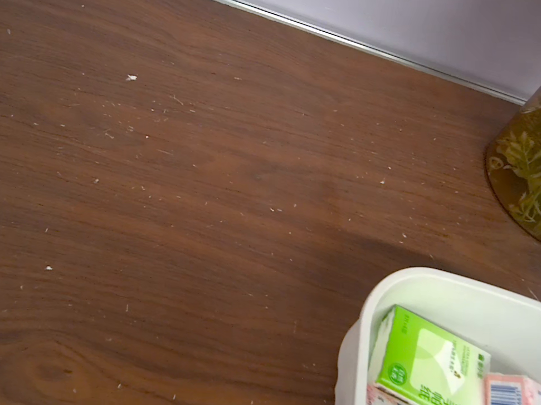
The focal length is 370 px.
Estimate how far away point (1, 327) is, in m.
0.226
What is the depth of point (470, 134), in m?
0.408
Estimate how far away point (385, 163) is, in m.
0.360
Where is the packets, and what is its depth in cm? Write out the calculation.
Location: (429, 362)
Edges: (385, 343), (481, 396)
Apparent size = sqrt((481 - 385)**2 + (396 - 343)**2) = 110 px
Real size ~ 6.9 cm
Depth = focal length * real size / apparent size = 370 * 6.9 / 110 = 23.2 cm
